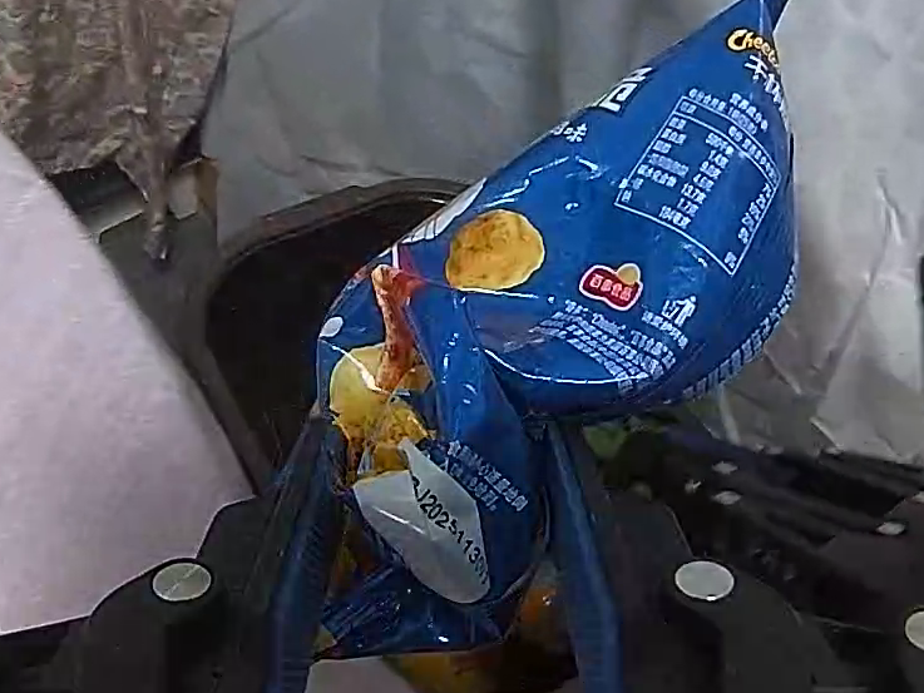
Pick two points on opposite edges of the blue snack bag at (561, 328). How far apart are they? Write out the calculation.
Actual size: about 4.8 cm
Opposite edges: (436, 216), (650, 408)
Apparent size = sqrt((650 - 436)^2 + (408 - 216)^2) = 288 px
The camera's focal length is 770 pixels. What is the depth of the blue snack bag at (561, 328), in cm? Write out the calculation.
Distance from the camera = focal length * actual size / apparent size = 770 * 4.8 / 288 = 12.8 cm
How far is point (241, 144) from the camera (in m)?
0.777
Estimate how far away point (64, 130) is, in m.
0.812
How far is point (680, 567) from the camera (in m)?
0.078
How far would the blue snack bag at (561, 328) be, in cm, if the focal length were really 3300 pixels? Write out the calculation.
Distance from the camera = focal length * actual size / apparent size = 3300 * 4.8 / 288 = 55.0 cm
